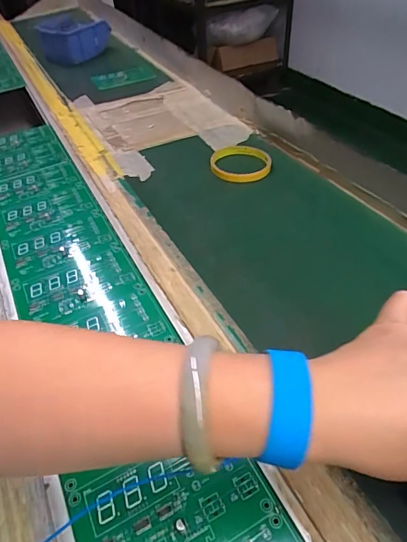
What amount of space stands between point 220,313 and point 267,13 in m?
2.368

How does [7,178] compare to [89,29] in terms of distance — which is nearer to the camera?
[7,178]

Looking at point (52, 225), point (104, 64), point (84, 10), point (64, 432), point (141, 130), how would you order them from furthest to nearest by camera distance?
point (84, 10)
point (104, 64)
point (141, 130)
point (52, 225)
point (64, 432)

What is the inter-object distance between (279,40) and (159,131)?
7.128 feet

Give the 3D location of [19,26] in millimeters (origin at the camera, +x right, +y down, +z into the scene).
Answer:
(-625, -829, 1340)

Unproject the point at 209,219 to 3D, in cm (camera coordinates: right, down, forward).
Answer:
(0.7, -6.1, 47.5)

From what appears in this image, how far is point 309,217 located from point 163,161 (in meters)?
0.232

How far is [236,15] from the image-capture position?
7.373 feet

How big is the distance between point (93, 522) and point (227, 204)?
0.360 metres

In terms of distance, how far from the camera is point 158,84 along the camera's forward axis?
0.825 metres

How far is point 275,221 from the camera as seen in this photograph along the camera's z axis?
0.480m

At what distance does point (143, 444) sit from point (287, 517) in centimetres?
12.5

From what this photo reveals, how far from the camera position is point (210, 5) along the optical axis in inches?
87.80

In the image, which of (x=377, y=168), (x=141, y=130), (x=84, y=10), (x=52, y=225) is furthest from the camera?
(x=84, y=10)

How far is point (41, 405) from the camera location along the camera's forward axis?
7.36 inches

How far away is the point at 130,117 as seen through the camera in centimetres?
71.2

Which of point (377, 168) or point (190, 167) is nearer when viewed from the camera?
point (377, 168)

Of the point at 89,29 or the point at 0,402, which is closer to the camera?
the point at 0,402

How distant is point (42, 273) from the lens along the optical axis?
43.2 centimetres

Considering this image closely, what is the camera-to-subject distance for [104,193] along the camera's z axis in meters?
0.526

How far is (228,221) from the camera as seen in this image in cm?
47.4

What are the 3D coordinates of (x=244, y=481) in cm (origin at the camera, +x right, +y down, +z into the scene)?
(2.8, 14.3, 26.8)

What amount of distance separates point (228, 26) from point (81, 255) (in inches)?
92.80
